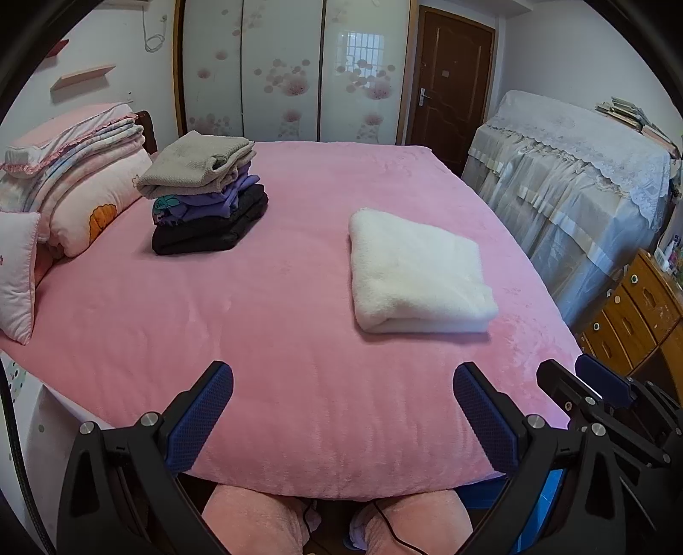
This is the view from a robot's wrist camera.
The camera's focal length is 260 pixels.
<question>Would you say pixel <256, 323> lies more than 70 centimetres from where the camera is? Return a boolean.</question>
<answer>False</answer>
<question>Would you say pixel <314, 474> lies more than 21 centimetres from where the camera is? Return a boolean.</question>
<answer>True</answer>
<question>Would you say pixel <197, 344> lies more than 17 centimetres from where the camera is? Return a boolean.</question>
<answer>True</answer>
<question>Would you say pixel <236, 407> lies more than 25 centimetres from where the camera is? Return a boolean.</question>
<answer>True</answer>
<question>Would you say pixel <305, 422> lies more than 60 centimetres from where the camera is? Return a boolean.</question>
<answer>False</answer>
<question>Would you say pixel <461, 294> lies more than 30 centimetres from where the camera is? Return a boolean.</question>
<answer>True</answer>
